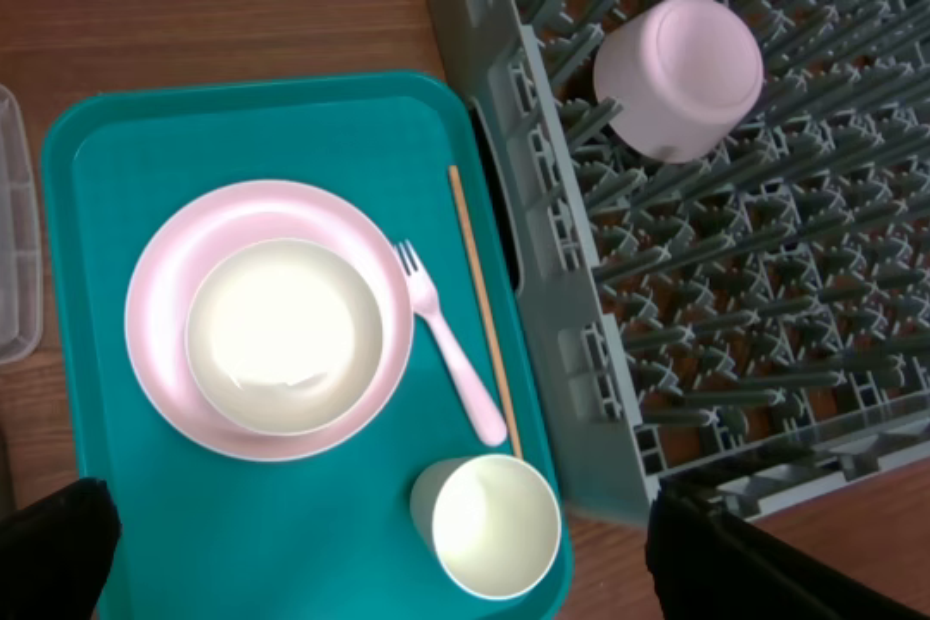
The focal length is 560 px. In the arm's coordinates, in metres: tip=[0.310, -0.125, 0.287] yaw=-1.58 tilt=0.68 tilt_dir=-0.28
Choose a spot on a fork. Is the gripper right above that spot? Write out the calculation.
Fork: at (479, 405)
Where the gripper would land: (287, 443)
Offset right in the image ≈ 0.134 m
Offset up in the image ≈ 0.027 m
Image right, in the arm's axes = (cos(yaw), sin(yaw)) = (cos(-1.58), sin(-1.58)) = (-0.009, -1.000)
Image up, in the arm's axes = (-sin(yaw), cos(yaw)) = (1.000, -0.009)
Move = offset right × image right + offset up × image up = 0.134 × (-0.009, -1.000) + 0.027 × (1.000, -0.009) = (0.026, -0.134) m
Goal = tip + move = (0.310, -0.125) + (0.026, -0.134) = (0.336, -0.259) m
Distance to move = √(0.026² + (-0.134)²) = 0.136 m
Lined up (within 0.02 m)? 0.136 ≥ 0.02, so no
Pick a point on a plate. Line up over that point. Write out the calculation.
Plate: at (254, 212)
Where the gripper would land: (287, 443)
Offset right in the image ≈ -0.029 m
Offset up in the image ≈ 0.156 m
Image right, in the arm's axes = (cos(yaw), sin(yaw)) = (cos(-1.58), sin(-1.58)) = (-0.009, -1.000)
Image up, in the arm's axes = (-sin(yaw), cos(yaw)) = (1.000, -0.009)
Move = offset right × image right + offset up × image up = -0.029 × (-0.009, -1.000) + 0.156 × (1.000, -0.009) = (0.156, 0.028) m
Goal = tip + move = (0.310, -0.125) + (0.156, 0.028) = (0.466, -0.097) m
Distance to move = √(0.156² + 0.028²) = 0.158 m
Already lined up (within 0.02 m)? 0.158 ≥ 0.02, so no
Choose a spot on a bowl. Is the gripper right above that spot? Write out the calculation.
Bowl: at (285, 333)
Where the gripper would land: (287, 443)
Offset right in the image ≈ -0.005 m
Offset up in the image ≈ 0.074 m
Image right, in the arm's axes = (cos(yaw), sin(yaw)) = (cos(-1.58), sin(-1.58)) = (-0.009, -1.000)
Image up, in the arm's axes = (-sin(yaw), cos(yaw)) = (1.000, -0.009)
Move = offset right × image right + offset up × image up = -0.005 × (-0.009, -1.000) + 0.074 × (1.000, -0.009) = (0.074, 0.004) m
Goal = tip + move = (0.310, -0.125) + (0.074, 0.004) = (0.384, -0.121) m
Distance to move = √(0.074² + 0.004²) = 0.074 m
Lined up (within 0.02 m)? 0.074 ≥ 0.02, so no
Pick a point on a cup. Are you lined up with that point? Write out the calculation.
Cup: at (488, 517)
Where the gripper would land: (287, 443)
Offset right in the image ≈ 0.129 m
Offset up in the image ≈ -0.045 m
Image right, in the arm's axes = (cos(yaw), sin(yaw)) = (cos(-1.58), sin(-1.58)) = (-0.009, -1.000)
Image up, in the arm's axes = (-sin(yaw), cos(yaw)) = (1.000, -0.009)
Move = offset right × image right + offset up × image up = 0.129 × (-0.009, -1.000) + (-0.045) × (1.000, -0.009) = (-0.046, -0.129) m
Goal = tip + move = (0.310, -0.125) + (-0.046, -0.129) = (0.264, -0.254) m
Distance to move = √((-0.046)² + (-0.129)²) = 0.137 m
Lined up (within 0.02 m)? 0.137 ≥ 0.02, so no
